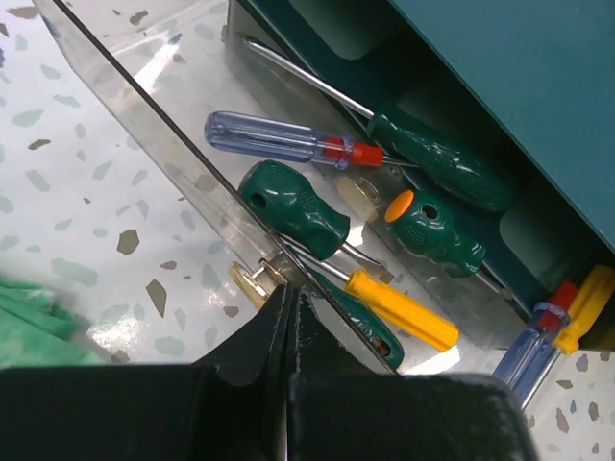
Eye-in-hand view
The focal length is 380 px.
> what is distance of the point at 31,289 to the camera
23.1 centimeters
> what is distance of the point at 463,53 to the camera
18.2 centimeters
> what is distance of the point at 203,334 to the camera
26.5 centimeters
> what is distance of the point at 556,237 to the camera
26.6 centimeters
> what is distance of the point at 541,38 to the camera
20.2 centimeters
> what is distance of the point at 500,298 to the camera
25.4 centimeters
